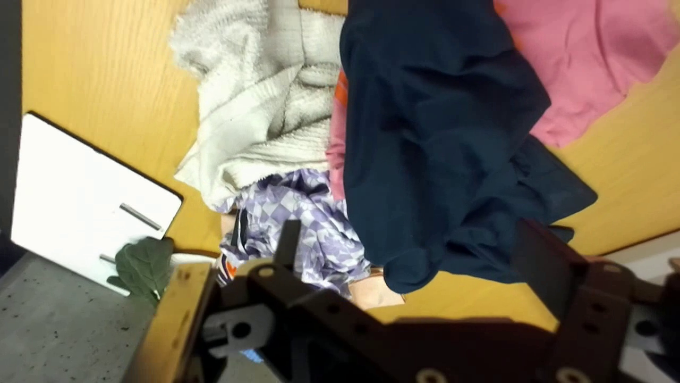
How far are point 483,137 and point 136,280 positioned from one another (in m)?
0.523

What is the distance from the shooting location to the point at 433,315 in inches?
21.78

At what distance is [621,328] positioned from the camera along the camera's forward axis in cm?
8.0

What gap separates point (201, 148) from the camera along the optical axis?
0.391m

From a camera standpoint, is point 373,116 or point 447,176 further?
point 447,176

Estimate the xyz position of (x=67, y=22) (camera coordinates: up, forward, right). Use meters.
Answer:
(0.160, 0.368, -0.257)

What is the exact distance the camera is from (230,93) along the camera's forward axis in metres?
0.337

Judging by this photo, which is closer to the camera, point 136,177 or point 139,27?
point 139,27

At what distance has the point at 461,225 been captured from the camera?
0.408 metres

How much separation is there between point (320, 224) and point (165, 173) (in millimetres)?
239

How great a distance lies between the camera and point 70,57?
0.392 m

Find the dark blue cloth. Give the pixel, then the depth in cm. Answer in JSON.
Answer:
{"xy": [425, 139], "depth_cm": 28.3}

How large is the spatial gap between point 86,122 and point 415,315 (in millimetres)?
489

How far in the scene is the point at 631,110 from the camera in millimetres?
327

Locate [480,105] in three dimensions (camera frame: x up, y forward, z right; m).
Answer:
(0.058, 0.263, 0.095)

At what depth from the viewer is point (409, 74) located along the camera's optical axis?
247mm

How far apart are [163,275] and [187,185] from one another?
0.170m

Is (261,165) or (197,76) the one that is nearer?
(261,165)
